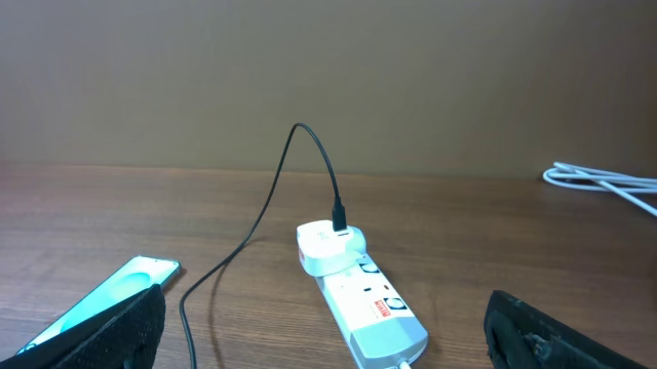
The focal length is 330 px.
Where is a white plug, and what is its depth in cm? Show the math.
Pixel: (332, 249)
Edges: (299, 253), (364, 237)
Apparent size = sqrt((364 - 299)^2 + (253 - 237)^2) = 67 px
Real size: about 7.0 cm
Depth = focal length * real size / apparent size = 330 * 7.0 / 67 = 34.5 cm
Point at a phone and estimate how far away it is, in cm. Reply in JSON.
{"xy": [145, 272], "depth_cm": 37.9}
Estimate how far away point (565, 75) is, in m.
0.530
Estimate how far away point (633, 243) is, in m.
0.431
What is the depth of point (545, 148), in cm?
58.6
